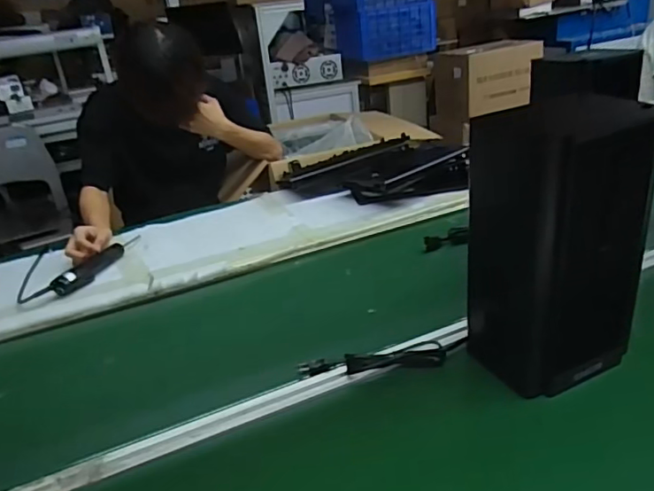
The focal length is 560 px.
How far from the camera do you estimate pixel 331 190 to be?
1515 millimetres

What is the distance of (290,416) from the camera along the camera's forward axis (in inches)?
32.11

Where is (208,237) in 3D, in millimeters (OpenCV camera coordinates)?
(-282, -18, 1335)

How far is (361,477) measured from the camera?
79.6 cm

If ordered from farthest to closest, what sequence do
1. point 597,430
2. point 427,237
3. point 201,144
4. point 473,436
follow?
1. point 201,144
2. point 427,237
3. point 473,436
4. point 597,430

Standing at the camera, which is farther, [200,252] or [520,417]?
[200,252]

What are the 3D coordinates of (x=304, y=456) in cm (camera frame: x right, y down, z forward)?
(-3.2, 30.3, 80.3)

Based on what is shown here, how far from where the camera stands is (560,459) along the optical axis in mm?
701

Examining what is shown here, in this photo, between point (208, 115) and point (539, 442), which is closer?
point (539, 442)

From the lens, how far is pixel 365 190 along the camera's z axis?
1.48m

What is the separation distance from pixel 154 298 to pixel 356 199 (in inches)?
24.73

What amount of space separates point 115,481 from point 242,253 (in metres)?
0.61

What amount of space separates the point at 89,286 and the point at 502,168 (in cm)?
86.0

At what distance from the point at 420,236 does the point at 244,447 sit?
62.7cm

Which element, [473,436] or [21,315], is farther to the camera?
[21,315]

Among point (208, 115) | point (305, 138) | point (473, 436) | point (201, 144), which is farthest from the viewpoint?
point (305, 138)

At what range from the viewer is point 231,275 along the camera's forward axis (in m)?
1.15

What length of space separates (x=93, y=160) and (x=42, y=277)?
0.45 m

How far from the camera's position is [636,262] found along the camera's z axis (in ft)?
2.40

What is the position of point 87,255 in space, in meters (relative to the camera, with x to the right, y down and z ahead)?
(-0.522, 0.022, 1.225)

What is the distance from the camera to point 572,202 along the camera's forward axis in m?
0.61

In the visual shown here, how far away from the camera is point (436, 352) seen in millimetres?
813

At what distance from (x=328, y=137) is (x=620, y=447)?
4.756 ft
